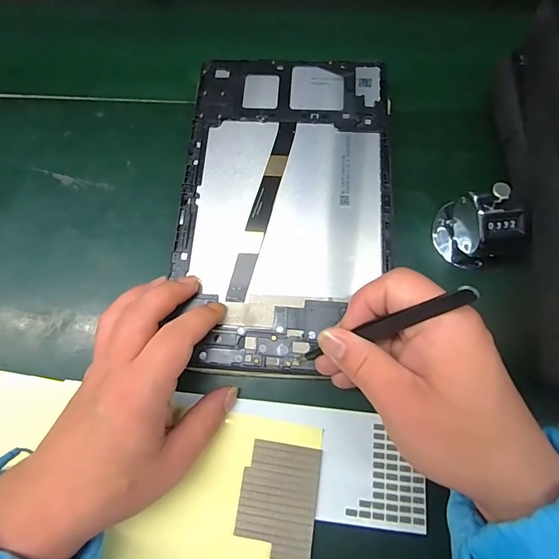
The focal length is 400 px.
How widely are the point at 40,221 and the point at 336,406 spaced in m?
0.266

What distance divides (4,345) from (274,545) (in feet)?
0.747

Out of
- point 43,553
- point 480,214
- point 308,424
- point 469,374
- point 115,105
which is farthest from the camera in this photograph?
point 115,105

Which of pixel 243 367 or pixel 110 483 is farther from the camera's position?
pixel 243 367

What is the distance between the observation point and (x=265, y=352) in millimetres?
262

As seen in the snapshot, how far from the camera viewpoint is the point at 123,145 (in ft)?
1.072

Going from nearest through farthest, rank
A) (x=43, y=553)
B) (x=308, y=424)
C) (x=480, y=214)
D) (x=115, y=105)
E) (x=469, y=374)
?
1. (x=469, y=374)
2. (x=43, y=553)
3. (x=480, y=214)
4. (x=308, y=424)
5. (x=115, y=105)

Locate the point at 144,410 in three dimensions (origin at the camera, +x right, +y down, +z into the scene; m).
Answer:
(-0.071, 0.067, 0.216)

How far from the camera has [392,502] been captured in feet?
0.874

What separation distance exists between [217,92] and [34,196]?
172 millimetres

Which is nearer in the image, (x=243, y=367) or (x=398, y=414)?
(x=398, y=414)

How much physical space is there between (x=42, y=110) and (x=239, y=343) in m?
0.276

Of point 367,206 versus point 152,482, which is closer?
point 152,482

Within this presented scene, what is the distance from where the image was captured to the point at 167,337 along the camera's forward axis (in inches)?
9.08

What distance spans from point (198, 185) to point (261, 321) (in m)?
0.112

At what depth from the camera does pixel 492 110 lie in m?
0.298

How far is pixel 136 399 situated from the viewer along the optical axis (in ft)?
0.707

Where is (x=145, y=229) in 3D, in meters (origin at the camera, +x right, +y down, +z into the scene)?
(-0.106, -0.041, 0.307)

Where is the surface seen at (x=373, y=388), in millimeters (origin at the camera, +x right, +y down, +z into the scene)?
(47, 53, 208)

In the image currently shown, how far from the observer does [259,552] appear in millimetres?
260

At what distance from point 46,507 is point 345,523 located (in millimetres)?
169

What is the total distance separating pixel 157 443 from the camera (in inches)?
8.81

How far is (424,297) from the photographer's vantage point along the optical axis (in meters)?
0.191
